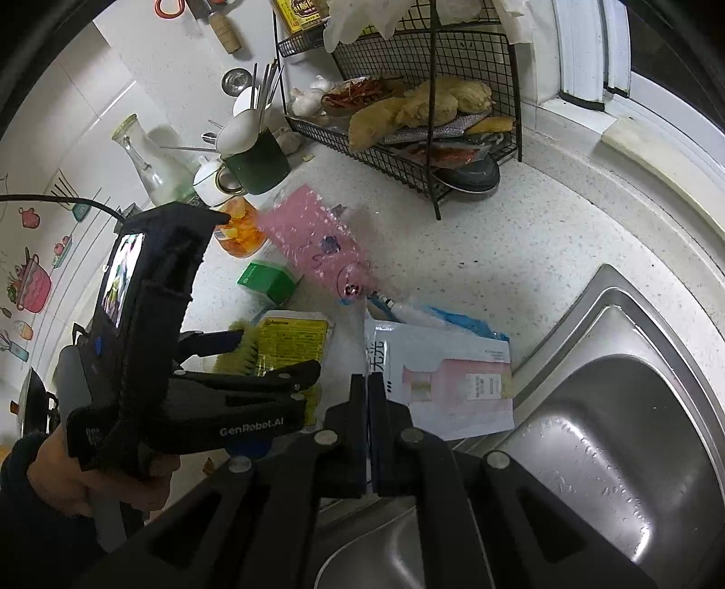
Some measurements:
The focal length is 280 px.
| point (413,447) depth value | 7.3 cm |
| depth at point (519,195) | 23.8 cm |
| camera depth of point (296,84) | 31.7 cm |
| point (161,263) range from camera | 8.6 cm |
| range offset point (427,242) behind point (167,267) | 15.7 cm |
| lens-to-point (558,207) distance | 21.7 cm |
